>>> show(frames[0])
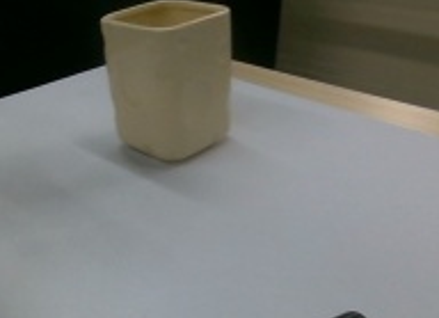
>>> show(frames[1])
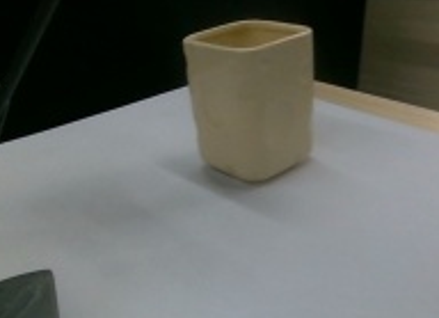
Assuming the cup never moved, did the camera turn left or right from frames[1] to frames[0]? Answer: right
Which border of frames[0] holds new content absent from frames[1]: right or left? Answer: right
